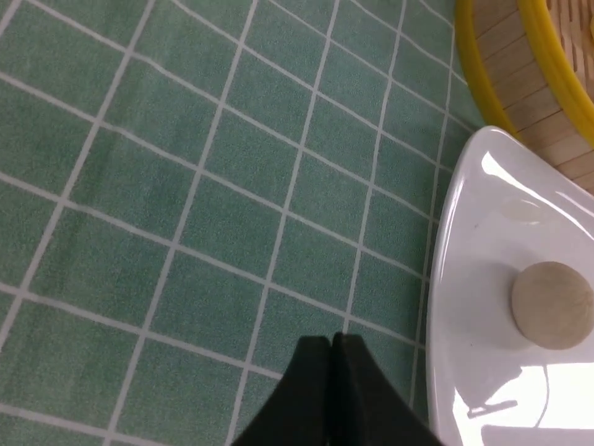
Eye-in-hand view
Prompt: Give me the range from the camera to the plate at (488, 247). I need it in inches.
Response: The plate at (488, 247) sits about 14.0 inches away.

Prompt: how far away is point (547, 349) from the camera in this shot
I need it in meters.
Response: Somewhere near 0.359 meters.

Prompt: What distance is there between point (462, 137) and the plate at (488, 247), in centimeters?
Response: Around 7.8 centimeters, point to point.

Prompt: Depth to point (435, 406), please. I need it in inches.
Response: Somewhere near 10.9 inches.

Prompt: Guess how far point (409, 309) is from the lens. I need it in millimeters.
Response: The depth is 310 millimeters.

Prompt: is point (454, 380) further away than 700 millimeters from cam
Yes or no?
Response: No

